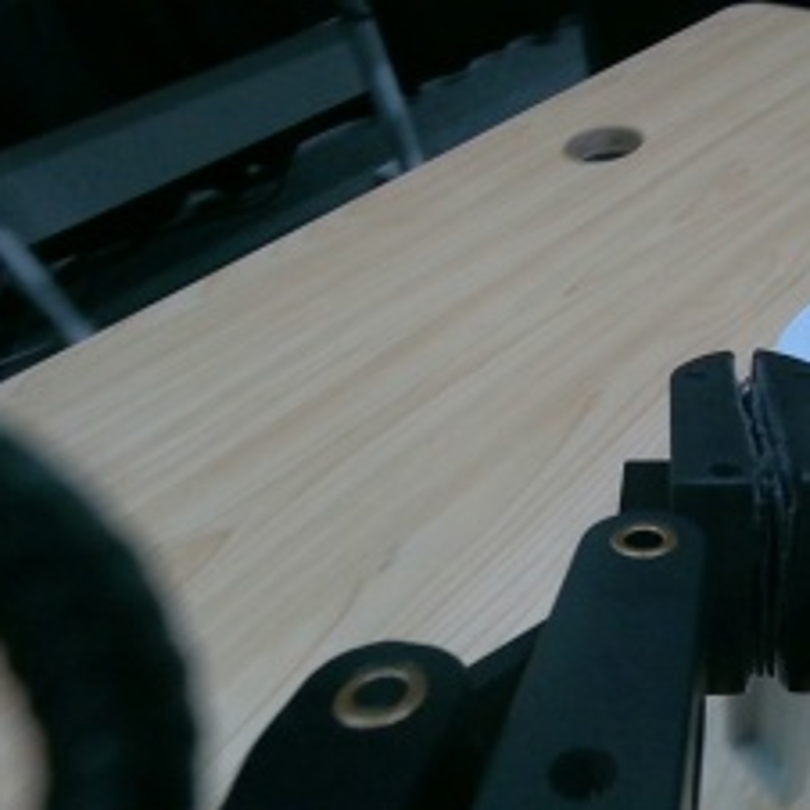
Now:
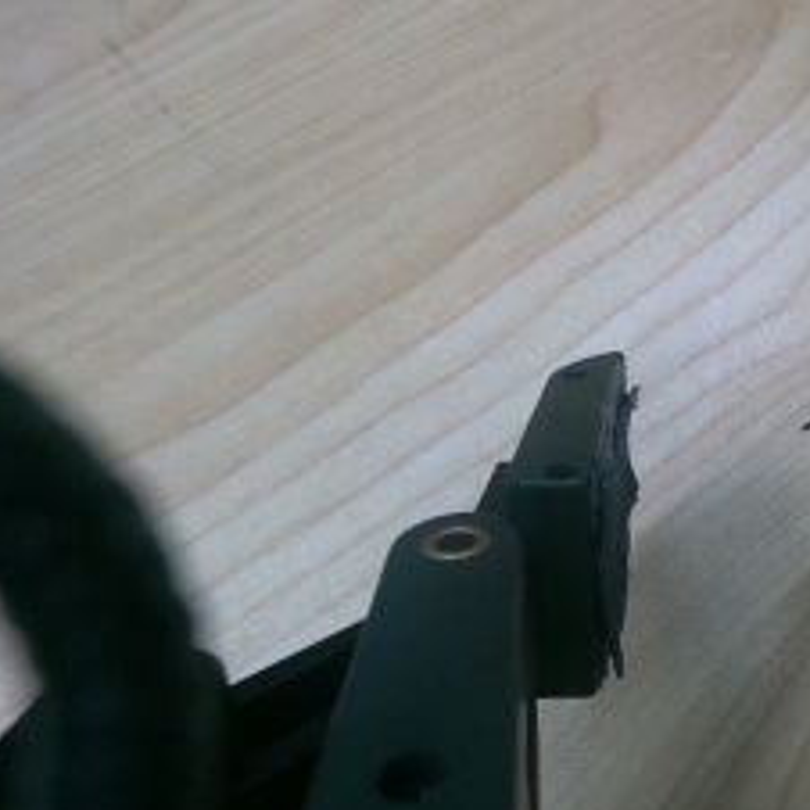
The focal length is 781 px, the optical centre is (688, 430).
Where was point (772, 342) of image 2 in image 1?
out of view
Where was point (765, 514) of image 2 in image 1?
out of view
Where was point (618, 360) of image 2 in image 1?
on the gripper
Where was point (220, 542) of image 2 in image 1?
out of view
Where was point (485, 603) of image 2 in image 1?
on the gripper
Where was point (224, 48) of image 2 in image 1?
out of view
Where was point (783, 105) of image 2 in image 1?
out of view
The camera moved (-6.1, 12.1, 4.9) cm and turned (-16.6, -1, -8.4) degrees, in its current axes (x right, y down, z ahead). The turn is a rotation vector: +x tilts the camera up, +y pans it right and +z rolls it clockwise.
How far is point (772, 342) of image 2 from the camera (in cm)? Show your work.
Same point in image 1: out of view, so can't triangulate
Depth by eye ≈ 13.7 cm
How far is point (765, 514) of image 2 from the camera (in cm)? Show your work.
Same point in image 1: out of view, so can't triangulate
Depth by eye ≈ 12.2 cm
